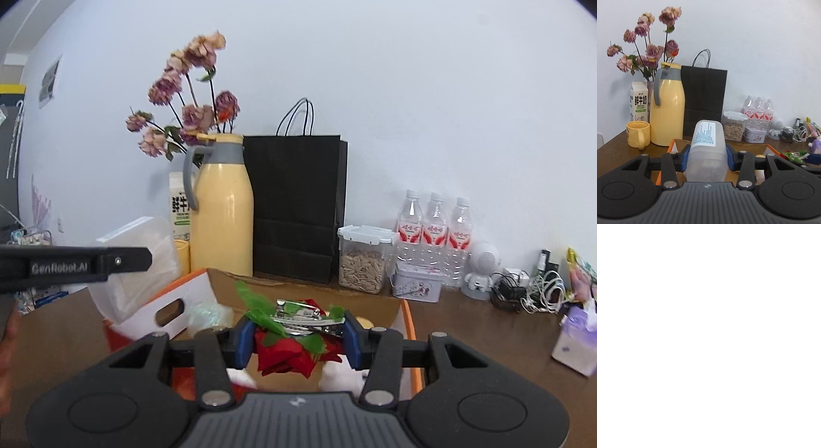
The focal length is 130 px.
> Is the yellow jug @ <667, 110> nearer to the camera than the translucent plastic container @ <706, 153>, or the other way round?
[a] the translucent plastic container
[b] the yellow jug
[a] the translucent plastic container
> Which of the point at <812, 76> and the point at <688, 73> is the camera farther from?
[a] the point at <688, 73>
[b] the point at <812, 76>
[b] the point at <812, 76>
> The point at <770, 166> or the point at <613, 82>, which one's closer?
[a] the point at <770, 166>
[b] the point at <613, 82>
[a] the point at <770, 166>
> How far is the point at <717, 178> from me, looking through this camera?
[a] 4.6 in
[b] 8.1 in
[a] 4.6 in
